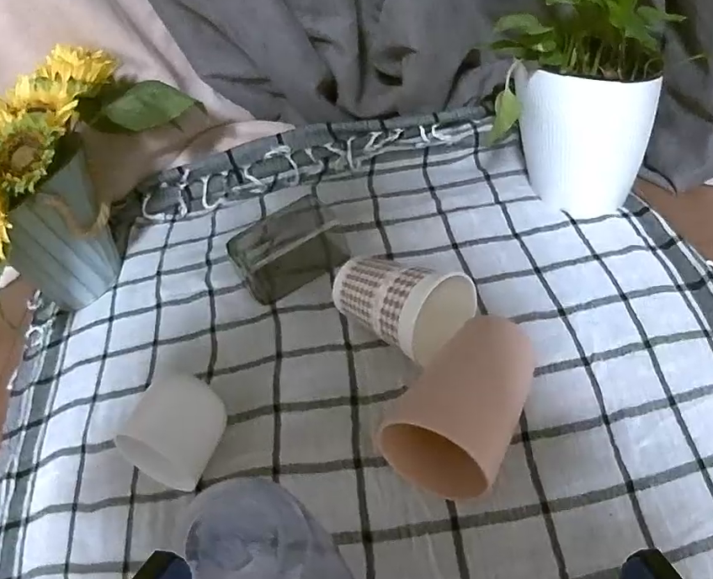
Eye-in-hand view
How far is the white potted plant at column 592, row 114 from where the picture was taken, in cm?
40.1 cm.

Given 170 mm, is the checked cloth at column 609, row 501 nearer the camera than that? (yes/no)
No.

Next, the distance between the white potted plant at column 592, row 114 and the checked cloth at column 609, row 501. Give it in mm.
316 mm.

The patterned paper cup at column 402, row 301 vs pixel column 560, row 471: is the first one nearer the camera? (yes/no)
No.

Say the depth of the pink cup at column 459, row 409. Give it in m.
0.273 m.

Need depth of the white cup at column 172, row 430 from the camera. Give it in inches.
12.6 in.

